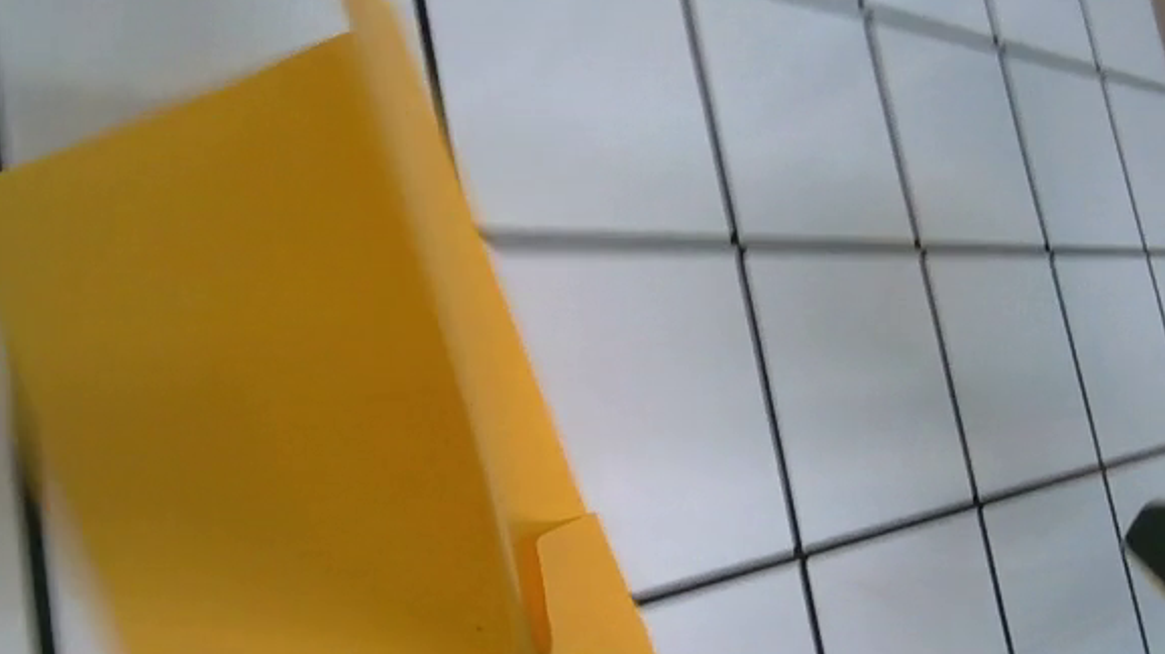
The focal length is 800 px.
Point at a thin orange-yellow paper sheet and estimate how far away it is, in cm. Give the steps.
Pixel: (289, 416)
Edge pixels: (57, 480), (503, 302)
Size in the image = sqrt((503 - 57)^2 + (480 - 302)^2) = 480 px
Real size ≈ 10.8 cm
Depth = focal length * real size / size in the image = 800 * 10.8 / 480 = 18.0 cm
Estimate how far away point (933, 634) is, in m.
0.27
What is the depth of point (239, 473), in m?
0.17
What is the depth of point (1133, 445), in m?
0.37
